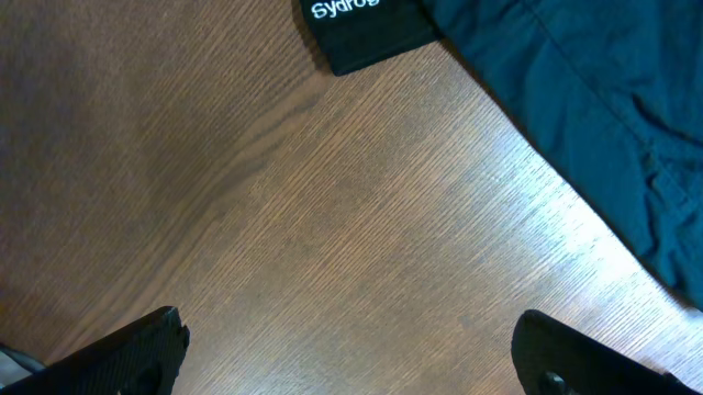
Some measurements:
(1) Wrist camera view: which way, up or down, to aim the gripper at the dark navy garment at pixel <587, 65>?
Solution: up
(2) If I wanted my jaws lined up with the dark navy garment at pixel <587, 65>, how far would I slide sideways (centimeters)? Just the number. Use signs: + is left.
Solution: -14.3
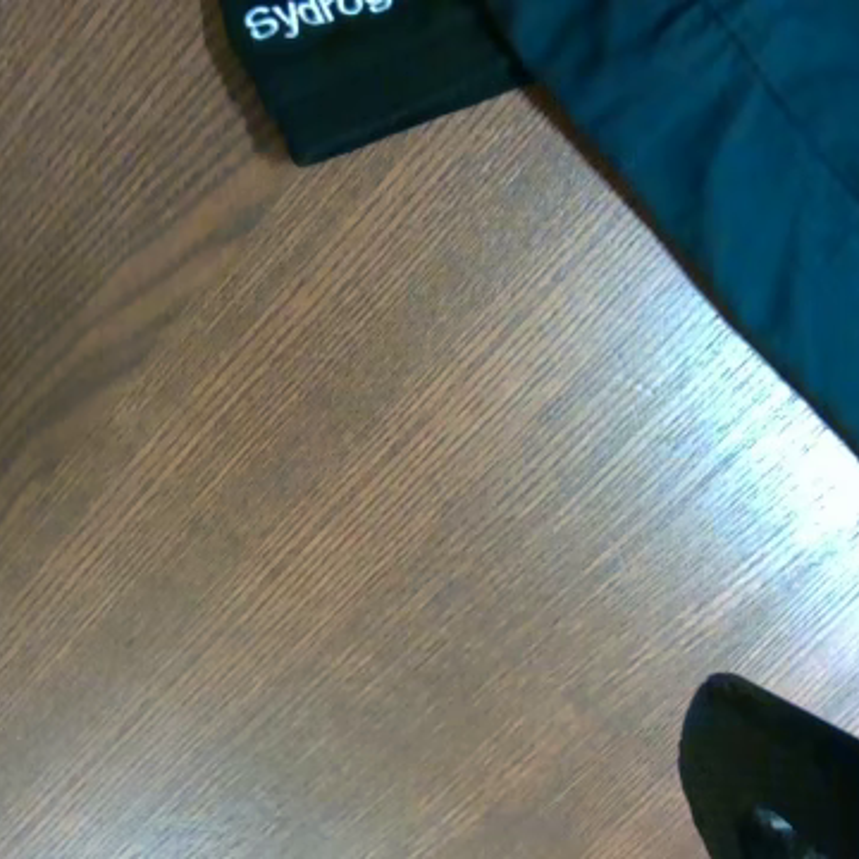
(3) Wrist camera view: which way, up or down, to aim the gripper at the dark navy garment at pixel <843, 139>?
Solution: up
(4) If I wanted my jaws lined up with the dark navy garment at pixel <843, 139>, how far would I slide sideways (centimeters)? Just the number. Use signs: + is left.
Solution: -14.3
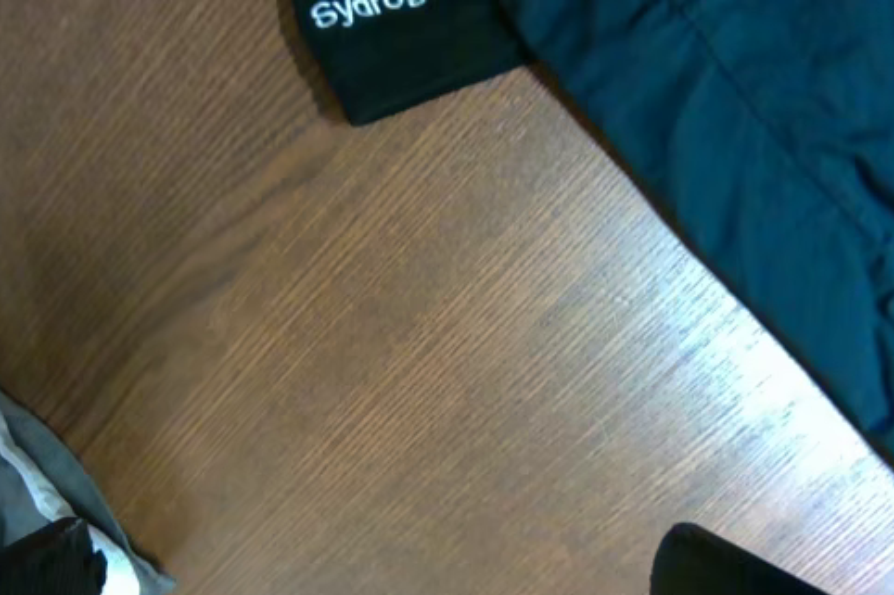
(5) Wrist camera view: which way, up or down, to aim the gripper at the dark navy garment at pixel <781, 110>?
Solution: up
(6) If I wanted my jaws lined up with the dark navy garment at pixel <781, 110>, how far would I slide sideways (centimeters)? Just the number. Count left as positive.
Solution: -14.4
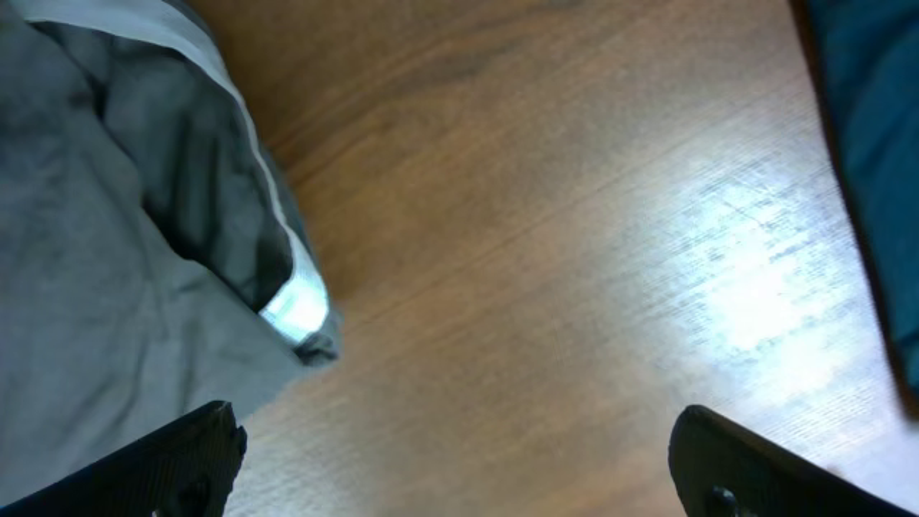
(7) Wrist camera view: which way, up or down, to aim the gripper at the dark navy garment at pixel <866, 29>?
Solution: up
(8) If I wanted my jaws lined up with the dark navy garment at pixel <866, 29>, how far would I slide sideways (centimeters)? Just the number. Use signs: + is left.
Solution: -17.1
